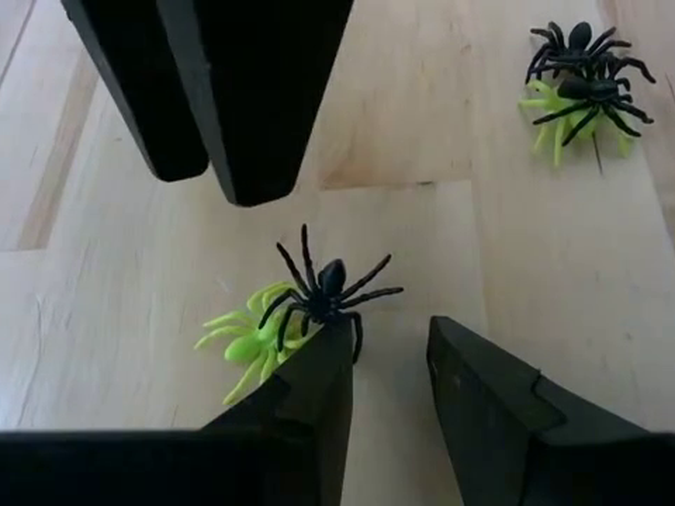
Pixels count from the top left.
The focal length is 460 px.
Comparing how far pixel x=407, y=137 and pixel x=348, y=305 are from the camera, the farther is pixel x=407, y=137.
Pixel x=589, y=416 has a depth from the camera of 60 mm.
Pixel x=570, y=239 is at a depth of 113 mm.
As for pixel x=270, y=381 and pixel x=442, y=193, the farther away is pixel x=442, y=193.
The actual distance between pixel x=407, y=137 and pixel x=348, y=305 is close to 55 mm.
